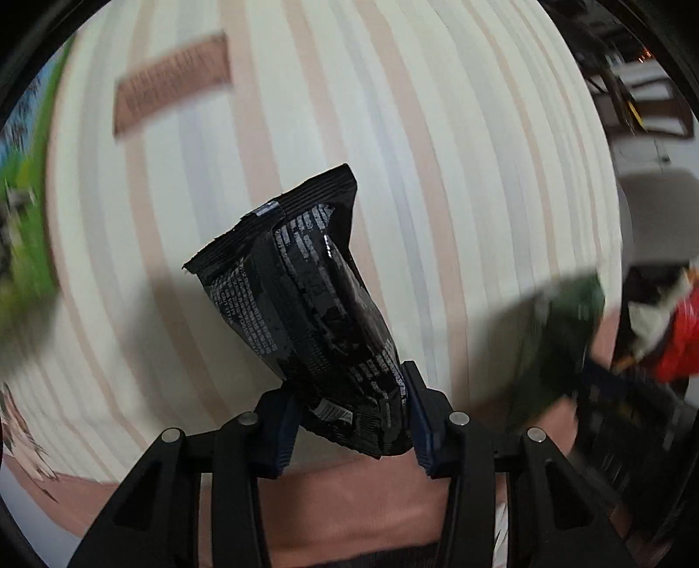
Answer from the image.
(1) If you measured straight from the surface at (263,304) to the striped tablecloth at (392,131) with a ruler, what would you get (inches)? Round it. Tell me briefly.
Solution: approx 3 inches
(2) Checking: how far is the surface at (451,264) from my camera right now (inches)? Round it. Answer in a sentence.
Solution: It's about 4 inches away.
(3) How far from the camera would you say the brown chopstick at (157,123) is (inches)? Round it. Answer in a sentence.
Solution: This photo doesn't show any brown chopstick.
